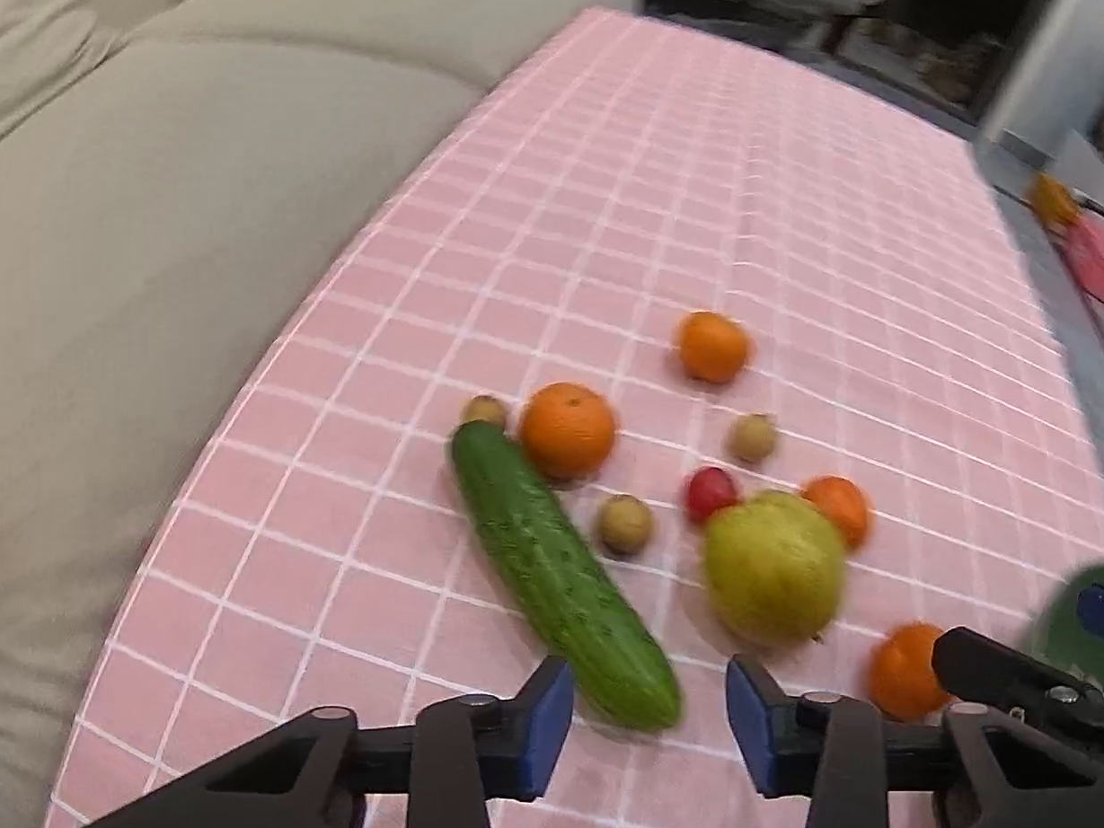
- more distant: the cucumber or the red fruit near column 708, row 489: The red fruit
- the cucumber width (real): 4 centimeters
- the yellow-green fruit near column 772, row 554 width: 6 centimeters
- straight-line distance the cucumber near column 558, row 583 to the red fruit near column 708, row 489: 10 centimeters
